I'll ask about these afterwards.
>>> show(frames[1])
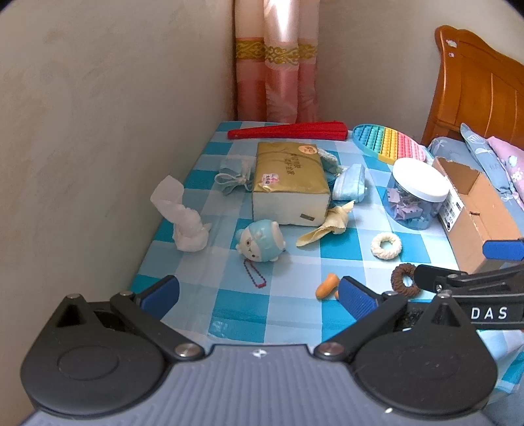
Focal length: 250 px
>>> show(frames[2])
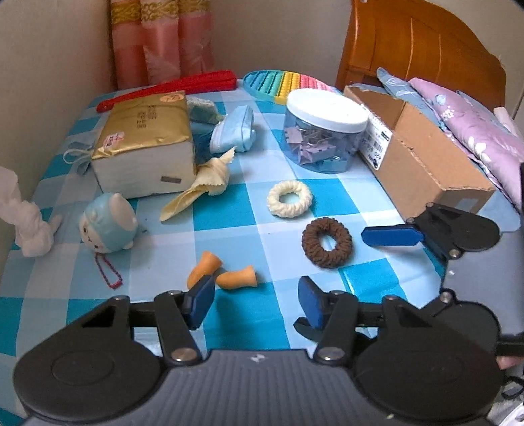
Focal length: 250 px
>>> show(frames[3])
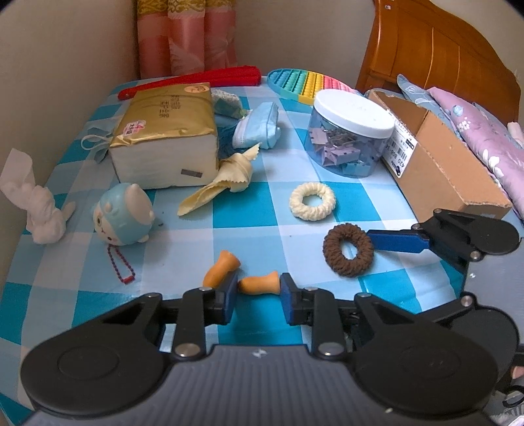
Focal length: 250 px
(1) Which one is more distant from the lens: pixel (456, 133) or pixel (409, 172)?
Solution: Pixel (456, 133).
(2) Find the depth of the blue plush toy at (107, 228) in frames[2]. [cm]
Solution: About 15.8 centimetres.
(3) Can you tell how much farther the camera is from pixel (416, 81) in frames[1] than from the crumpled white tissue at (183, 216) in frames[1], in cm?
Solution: About 65.2 centimetres.
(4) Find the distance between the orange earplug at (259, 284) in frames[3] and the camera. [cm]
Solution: About 16.0 centimetres.
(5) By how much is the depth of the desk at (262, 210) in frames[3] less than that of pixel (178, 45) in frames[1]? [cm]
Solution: 6.4 centimetres.
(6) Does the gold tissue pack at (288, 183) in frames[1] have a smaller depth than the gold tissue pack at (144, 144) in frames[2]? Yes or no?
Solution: No.
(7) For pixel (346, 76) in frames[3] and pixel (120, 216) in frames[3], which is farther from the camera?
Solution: Pixel (346, 76) in frames[3].
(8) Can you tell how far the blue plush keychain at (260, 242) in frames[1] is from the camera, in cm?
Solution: About 25.7 centimetres.
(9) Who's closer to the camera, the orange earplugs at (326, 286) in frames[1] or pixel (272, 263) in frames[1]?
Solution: The orange earplugs at (326, 286) in frames[1].
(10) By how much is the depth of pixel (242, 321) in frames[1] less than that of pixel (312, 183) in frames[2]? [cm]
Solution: 4.1 centimetres.
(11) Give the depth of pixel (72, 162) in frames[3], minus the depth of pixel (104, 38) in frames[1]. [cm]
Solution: 9.9 centimetres.
